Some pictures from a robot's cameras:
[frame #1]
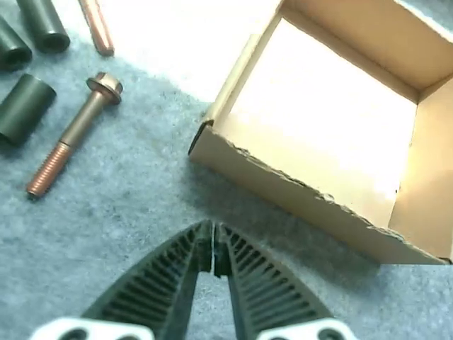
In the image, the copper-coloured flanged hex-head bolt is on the left.
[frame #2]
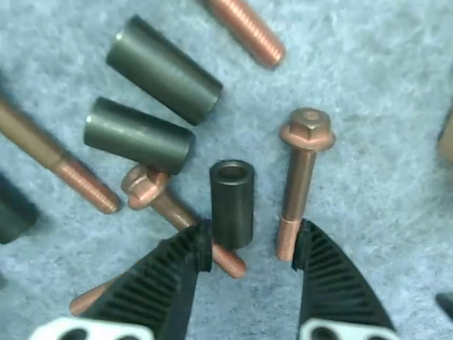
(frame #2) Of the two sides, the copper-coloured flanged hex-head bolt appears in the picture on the right.
